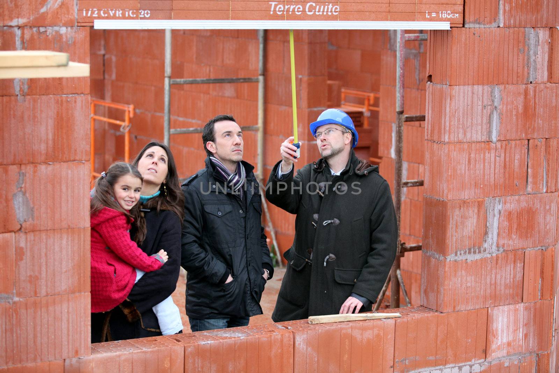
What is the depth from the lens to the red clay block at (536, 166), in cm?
1015.6
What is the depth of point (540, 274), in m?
10.430
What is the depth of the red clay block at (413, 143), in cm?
1528.1
